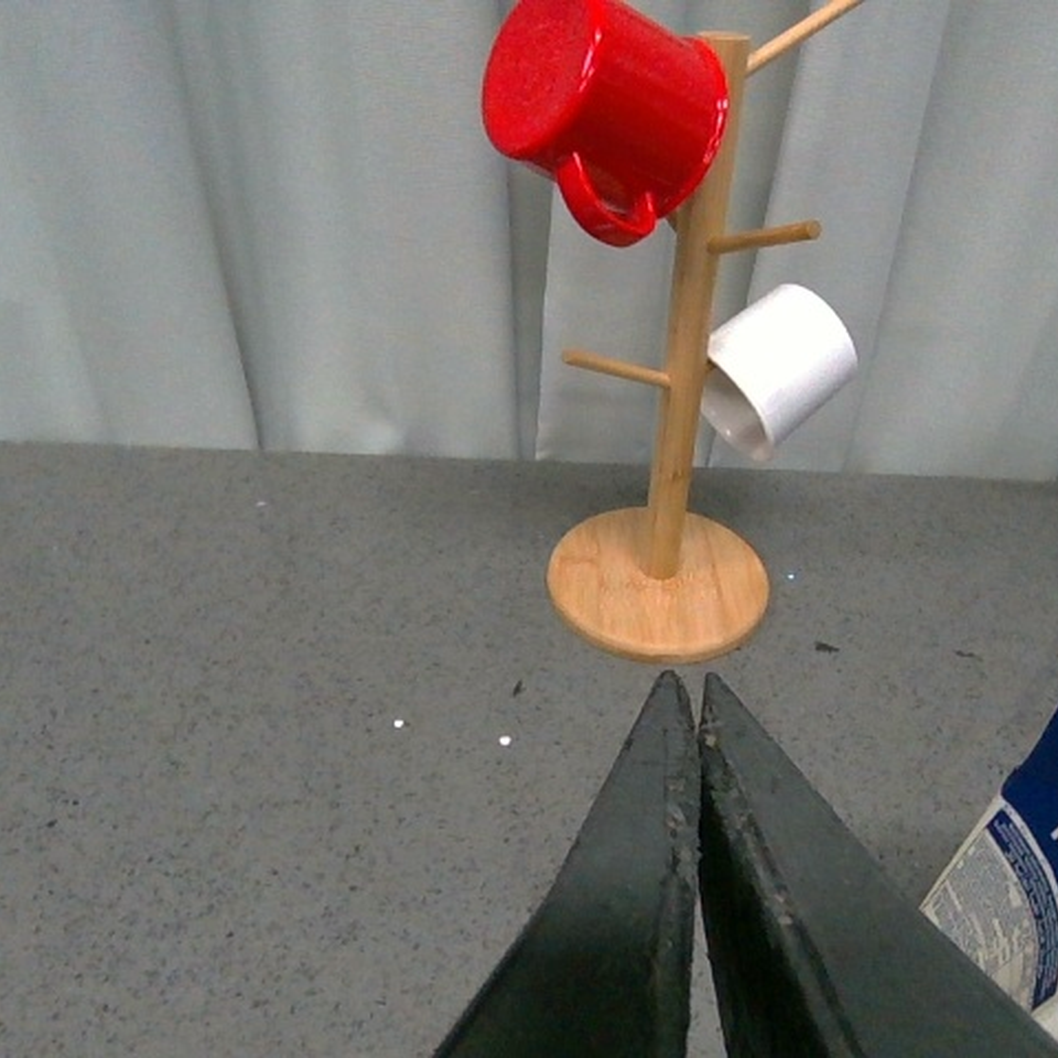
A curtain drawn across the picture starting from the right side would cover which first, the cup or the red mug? The cup.
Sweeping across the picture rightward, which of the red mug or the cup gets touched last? The cup.
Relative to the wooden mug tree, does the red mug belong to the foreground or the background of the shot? The foreground.
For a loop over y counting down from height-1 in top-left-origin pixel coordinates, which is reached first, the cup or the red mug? The cup.
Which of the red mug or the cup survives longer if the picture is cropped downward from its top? The cup.
